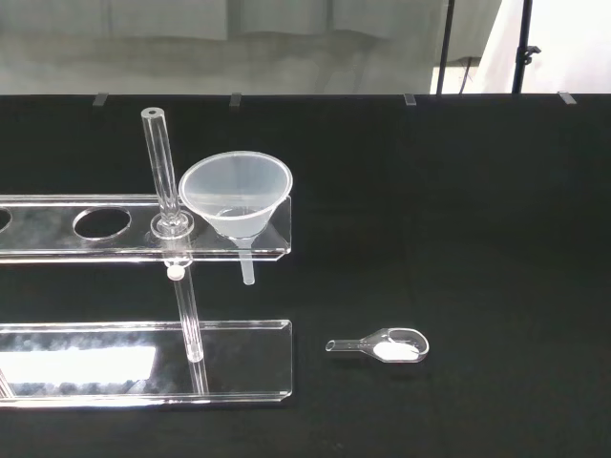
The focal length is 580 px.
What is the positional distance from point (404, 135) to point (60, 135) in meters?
0.547

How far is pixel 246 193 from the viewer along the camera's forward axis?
0.504 meters

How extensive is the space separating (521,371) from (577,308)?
0.124 metres

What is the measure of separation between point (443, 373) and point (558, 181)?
412 millimetres

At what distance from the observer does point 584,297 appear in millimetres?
681

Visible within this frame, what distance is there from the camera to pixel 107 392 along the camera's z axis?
0.570 meters

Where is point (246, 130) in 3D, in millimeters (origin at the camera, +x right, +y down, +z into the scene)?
(-100, -164, 954)

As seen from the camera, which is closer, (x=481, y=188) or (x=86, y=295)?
(x=86, y=295)

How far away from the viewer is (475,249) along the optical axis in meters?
0.742

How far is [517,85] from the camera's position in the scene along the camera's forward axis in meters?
1.323

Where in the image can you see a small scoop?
(388,345)

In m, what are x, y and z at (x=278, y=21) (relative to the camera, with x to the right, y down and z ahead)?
(-0.068, -0.477, 1.338)

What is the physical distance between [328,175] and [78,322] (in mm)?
402

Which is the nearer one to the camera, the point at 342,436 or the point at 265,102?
the point at 342,436

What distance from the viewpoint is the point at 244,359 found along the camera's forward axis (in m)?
0.602

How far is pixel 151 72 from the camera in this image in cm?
141.5

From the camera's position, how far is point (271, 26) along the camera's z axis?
4.413ft

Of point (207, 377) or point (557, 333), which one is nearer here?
point (207, 377)
